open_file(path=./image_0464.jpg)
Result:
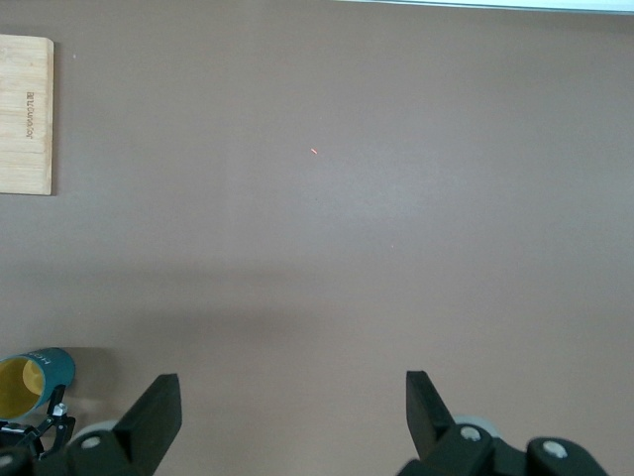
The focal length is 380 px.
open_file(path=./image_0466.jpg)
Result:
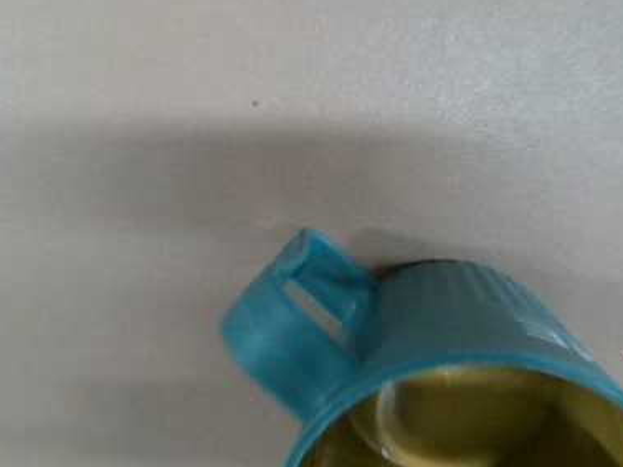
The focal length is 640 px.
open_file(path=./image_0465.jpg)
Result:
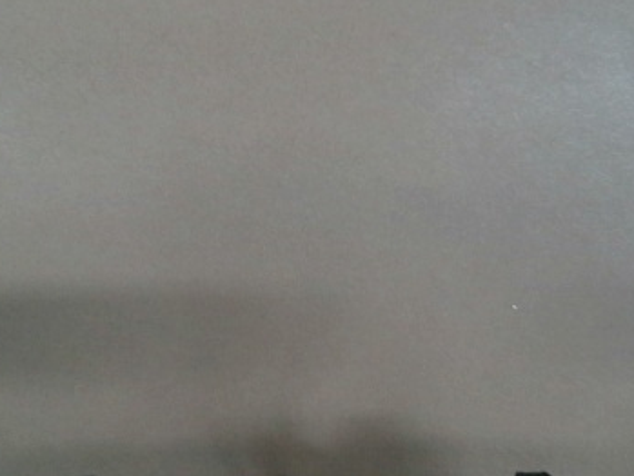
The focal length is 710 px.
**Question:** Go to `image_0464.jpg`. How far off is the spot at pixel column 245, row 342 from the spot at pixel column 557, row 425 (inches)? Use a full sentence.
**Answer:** As the crow flies, the spot at pixel column 557, row 425 to the spot at pixel column 245, row 342 is 21.0 in.

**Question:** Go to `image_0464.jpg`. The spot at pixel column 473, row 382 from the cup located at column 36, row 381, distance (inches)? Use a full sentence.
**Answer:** The cup located at column 36, row 381 lies at a distance from the spot at pixel column 473, row 382 of about 27.1 in.

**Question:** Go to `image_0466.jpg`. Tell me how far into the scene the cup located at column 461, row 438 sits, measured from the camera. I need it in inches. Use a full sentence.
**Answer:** From the lens, the cup located at column 461, row 438 is about 8.0 in away.

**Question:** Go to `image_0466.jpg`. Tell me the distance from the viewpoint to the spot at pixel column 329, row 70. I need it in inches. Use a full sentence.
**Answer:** Measured from the camera, the spot at pixel column 329, row 70 is 7.7 in away.

